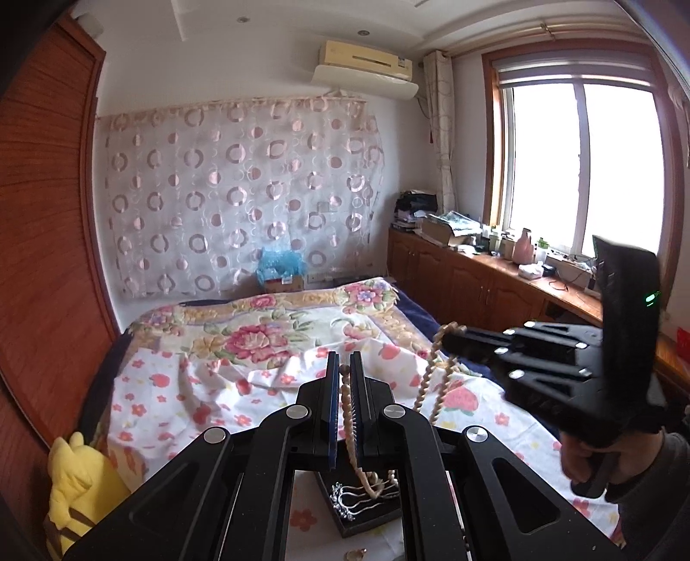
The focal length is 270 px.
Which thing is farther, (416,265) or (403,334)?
(416,265)

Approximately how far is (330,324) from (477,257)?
3.342ft

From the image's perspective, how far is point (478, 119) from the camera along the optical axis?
1555mm

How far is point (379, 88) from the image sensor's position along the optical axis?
1.698 meters

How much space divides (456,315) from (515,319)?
48.9 cm

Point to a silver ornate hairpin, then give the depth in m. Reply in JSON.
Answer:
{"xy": [352, 503], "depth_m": 0.270}

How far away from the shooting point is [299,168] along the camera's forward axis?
6.039 feet

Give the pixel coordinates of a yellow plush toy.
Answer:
(73, 488)

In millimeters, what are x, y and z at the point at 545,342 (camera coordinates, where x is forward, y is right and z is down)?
(151, 147, 36)

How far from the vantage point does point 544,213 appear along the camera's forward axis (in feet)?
4.617

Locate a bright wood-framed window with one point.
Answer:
(578, 164)

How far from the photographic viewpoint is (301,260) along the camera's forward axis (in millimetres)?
2089

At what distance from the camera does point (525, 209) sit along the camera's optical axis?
5.139 ft

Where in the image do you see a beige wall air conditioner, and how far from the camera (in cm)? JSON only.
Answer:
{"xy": [365, 65], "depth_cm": 151.3}

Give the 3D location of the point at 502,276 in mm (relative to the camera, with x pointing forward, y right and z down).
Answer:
(1309, 892, -95)

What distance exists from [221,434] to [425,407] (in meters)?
0.452

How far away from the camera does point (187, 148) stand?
1.444m

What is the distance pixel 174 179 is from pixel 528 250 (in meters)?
2.424

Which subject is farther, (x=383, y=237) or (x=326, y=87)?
(x=383, y=237)

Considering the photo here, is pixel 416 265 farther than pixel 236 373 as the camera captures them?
Yes

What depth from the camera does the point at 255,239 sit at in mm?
1946
